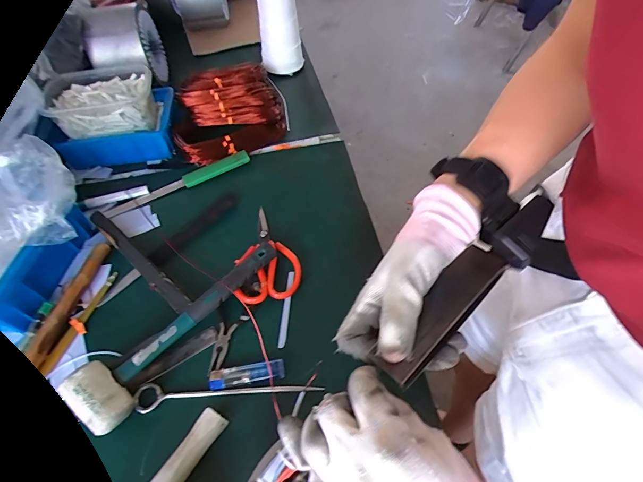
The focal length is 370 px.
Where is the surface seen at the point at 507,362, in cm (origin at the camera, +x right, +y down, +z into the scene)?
(22.4, 14.7, 44.1)

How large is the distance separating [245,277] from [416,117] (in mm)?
1740

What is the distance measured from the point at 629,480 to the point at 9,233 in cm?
71.8

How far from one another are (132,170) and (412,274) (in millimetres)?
551

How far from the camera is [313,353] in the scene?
1.489ft

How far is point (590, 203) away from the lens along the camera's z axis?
10.69 inches

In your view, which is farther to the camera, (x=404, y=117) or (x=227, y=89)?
(x=404, y=117)

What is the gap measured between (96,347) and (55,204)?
18.7cm

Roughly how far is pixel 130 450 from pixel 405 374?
0.33 meters

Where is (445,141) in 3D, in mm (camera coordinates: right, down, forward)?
(644, -519, 1911)

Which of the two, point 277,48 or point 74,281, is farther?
point 277,48

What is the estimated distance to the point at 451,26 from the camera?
2371mm

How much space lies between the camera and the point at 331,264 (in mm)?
545

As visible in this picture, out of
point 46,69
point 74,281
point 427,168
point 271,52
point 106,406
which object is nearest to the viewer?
point 106,406

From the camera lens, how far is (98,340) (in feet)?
1.58

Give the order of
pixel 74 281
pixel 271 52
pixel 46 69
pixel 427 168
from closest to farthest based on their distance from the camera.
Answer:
pixel 74 281 < pixel 46 69 < pixel 271 52 < pixel 427 168

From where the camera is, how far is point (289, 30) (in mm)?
753

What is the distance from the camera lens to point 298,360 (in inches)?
17.69

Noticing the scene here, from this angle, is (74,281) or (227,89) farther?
(227,89)

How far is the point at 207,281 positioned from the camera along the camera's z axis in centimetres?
55.4

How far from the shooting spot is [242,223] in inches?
22.65

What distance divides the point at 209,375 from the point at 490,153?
382 mm

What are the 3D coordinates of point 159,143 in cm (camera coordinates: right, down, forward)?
(-26.9, -16.3, 60.9)
